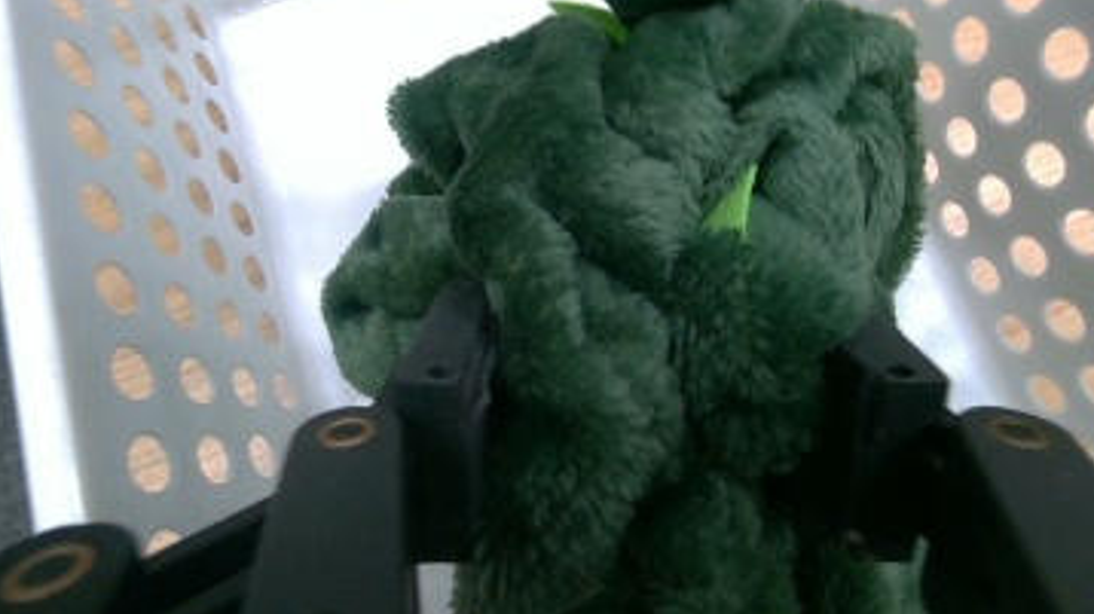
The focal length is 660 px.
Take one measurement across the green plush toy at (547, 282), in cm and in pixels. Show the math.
Actual span ≈ 12.2 cm
Endpoints: (328, 285), (899, 278)
Span in pixels = sqrt((899 - 328)^2 + (285 - 278)^2) = 571 px
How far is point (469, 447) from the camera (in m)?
0.068
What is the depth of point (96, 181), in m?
0.107
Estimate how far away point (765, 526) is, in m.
0.071
